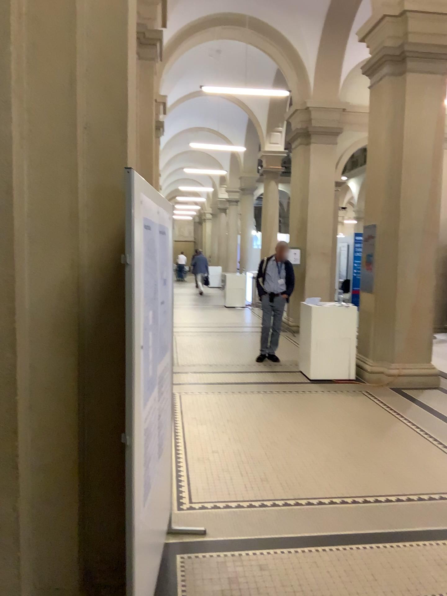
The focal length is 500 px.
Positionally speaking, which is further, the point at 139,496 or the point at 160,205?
the point at 160,205

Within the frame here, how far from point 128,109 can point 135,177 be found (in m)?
0.44

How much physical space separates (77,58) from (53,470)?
1560 mm

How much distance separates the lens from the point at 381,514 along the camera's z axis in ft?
10.4

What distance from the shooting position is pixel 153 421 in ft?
7.32

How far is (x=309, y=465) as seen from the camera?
12.7 ft

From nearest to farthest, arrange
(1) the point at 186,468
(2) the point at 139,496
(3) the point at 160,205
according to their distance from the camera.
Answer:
(2) the point at 139,496, (3) the point at 160,205, (1) the point at 186,468

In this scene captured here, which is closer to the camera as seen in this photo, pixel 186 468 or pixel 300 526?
pixel 300 526

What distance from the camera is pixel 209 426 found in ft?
15.3

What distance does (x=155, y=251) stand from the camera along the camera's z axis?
7.09 ft

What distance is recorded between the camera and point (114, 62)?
2014 millimetres

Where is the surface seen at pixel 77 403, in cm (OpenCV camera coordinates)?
(-58, 42, 196)

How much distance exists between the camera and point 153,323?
223 centimetres

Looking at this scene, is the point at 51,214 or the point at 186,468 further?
the point at 186,468

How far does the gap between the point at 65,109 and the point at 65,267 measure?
0.58 metres

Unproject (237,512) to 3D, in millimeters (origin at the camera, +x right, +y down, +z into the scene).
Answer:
(84, 1389, 3184)

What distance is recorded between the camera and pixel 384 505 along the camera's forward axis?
330cm

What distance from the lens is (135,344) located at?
1784 mm

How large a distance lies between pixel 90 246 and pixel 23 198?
328 mm

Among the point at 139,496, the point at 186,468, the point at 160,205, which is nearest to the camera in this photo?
the point at 139,496

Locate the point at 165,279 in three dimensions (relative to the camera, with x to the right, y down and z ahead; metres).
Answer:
(-0.28, -0.08, 2.36)

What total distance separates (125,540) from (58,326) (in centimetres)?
81

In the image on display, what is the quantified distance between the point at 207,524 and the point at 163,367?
4.00 ft
